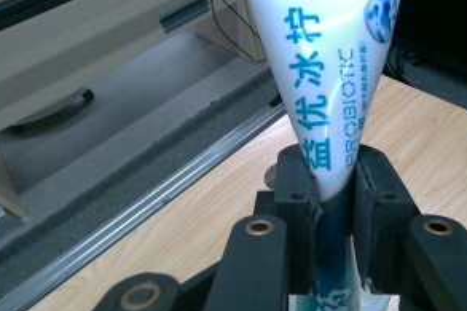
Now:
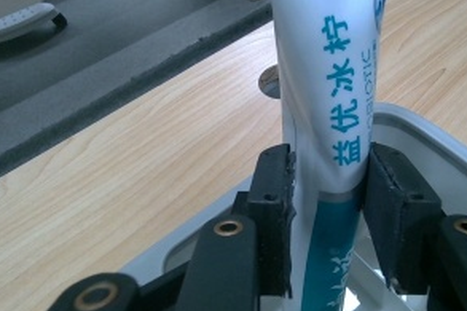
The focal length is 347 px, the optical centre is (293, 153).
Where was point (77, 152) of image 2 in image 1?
[141, 240]
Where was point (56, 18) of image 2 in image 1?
[85, 93]
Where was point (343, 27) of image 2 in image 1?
moved
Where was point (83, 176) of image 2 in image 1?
[148, 258]
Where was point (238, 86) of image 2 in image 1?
[250, 182]
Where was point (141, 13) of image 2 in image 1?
[158, 82]
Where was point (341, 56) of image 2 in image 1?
moved
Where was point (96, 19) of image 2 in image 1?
[119, 91]
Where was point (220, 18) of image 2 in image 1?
[228, 82]
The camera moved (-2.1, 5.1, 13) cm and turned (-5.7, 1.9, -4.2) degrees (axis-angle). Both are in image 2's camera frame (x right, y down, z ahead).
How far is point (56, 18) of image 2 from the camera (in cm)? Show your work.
Same point in image 1: (85, 93)
Lens distortion: small
With the camera's turn undone = (85, 93) rotated by (5.7, -1.9, 4.2) degrees = (70, 39)
Shift in y = 39 - 18 = 21 px
Pixels from centre = 39 - 153 = -114 px
Depth = (focal length · move down - pixels from centre · move ahead) / shift = (347 · 5.1 - (-114) · 13) / 21 = (1769.7 - (-1482)) / 21 = 3251.7 / 21 = 154.8 cm
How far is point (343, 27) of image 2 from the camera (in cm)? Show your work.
Same point in image 1: it moved, so can't triangulate
Depth ≈ 7.2 cm
